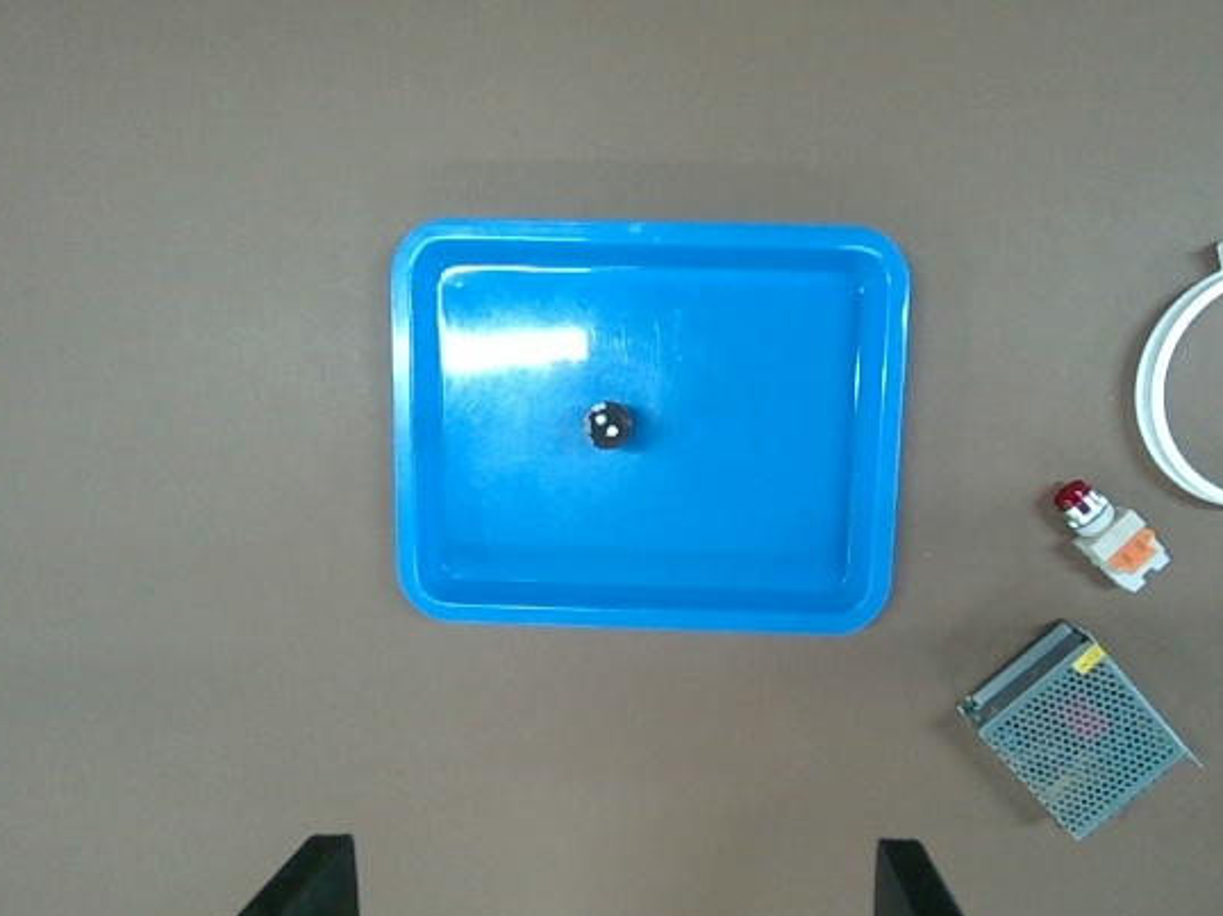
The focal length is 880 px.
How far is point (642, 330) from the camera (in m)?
0.595
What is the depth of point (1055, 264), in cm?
58.4
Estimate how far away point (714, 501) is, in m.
0.613
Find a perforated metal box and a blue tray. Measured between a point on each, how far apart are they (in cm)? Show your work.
Perforated metal box: at (1060, 714), depth ≈ 59.2 cm
Blue tray: at (733, 505), depth ≈ 61.3 cm
Offset in the image plane ≈ 26.2 cm
Depth offset = 61.3 - 59.2 = 2.1 cm
Total distance = √(offset in the image plane² + depth offset²) = √(26.2² + 2.1²) = 26.3 cm
